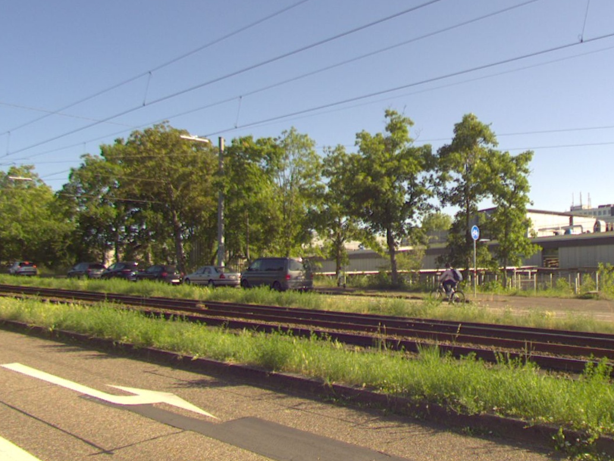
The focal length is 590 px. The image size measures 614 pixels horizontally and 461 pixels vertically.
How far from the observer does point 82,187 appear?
2325 inches

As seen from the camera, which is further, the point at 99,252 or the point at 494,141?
the point at 99,252

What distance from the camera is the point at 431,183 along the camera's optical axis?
110ft

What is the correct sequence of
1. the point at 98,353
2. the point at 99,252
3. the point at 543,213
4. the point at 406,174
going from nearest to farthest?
the point at 98,353 < the point at 406,174 < the point at 543,213 < the point at 99,252

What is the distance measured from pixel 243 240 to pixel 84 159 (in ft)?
52.4

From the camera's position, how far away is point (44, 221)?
80.7 metres

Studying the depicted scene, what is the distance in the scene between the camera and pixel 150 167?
48.0m

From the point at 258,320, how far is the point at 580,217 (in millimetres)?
63552

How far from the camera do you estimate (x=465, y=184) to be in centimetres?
3439

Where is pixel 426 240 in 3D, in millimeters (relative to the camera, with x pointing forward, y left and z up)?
(35575, -7325, -582)

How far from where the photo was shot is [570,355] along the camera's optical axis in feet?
31.7

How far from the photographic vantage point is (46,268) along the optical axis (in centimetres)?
7970

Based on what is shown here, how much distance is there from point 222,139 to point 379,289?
810 inches

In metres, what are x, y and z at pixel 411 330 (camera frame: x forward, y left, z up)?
(14.12, -2.54, -2.35)

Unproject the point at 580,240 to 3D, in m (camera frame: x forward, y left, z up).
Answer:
(49.01, -23.77, -0.85)

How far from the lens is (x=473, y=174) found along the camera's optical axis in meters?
30.4

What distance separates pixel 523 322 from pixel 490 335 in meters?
1.18

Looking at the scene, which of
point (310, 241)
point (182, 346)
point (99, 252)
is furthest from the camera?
point (99, 252)

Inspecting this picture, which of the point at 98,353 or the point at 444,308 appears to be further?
the point at 444,308

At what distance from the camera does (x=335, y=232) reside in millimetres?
42557

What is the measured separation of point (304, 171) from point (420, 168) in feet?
50.4

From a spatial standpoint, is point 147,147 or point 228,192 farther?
point 147,147

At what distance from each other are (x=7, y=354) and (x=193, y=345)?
345 centimetres
